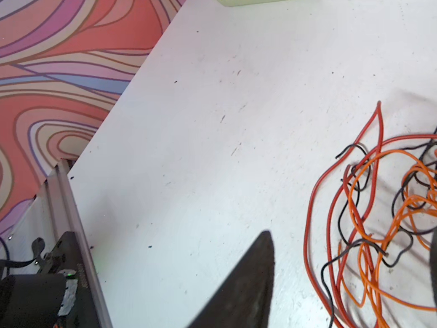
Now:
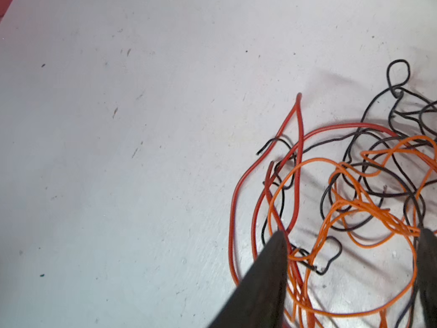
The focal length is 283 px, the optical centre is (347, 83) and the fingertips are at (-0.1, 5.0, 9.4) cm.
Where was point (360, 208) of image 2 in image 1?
[432, 206]
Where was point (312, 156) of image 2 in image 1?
[386, 162]
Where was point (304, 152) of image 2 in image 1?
[379, 158]
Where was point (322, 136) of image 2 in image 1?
[396, 144]
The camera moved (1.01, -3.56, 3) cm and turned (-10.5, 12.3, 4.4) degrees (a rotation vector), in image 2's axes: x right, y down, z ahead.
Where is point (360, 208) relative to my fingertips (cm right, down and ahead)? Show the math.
Match in image 1: (432, 206)
Lens distortion: small
Corrected for the turn = (432, 206) rotated by (10.5, -12.3, -4.4) degrees = (372, 141)
Disparity in y = 141 - 208 = -67 px
Pixels from centre = 141 - 83 = 58 px
Depth = (focal length × move down - pixels from centre × move ahead) / disparity = (283 × (-3.56) - 58 × 3) / (-67) = (-1007.48 - 174) / (-67) = -1181.48 / (-67) = 17.6 cm
Right of the camera ≈ 0.8 cm
Down from the camera ≈ 7.3 cm
Offset = (right, down, depth) - fingertips = (0.8, 7.3, 17.6) - (-0.1, 5.0, 9.4) = (0.9, 2.3, 8.2) cm
Would closing now pinch that exact spot? no
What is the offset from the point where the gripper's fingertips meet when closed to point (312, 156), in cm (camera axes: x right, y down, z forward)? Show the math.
Match in image 1: (386, 162)
Lens distortion: small
Corrected for the turn = (386, 162) rotated by (10.5, -12.3, -4.4) degrees = (328, 107)
Disparity in y = 107 - 156 = -49 px
Pixels from centre = 107 - 83 = 24 px
Depth = (focal length × move down - pixels from centre × move ahead) / disparity = (283 × (-3.56) - 24 × 3) / (-49) = (-1007.48 - 72) / (-49) = -1079.48 / (-49) = 22.0 cm
Right of the camera ≈ -2.7 cm
Down from the camera ≈ 5.3 cm
Offset = (right, down, depth) - fingertips = (-2.7, 5.3, 22.0) - (-0.1, 5.0, 9.4) = (-2.6, 0.3, 12.6) cm
Would closing now pinch that exact spot? no
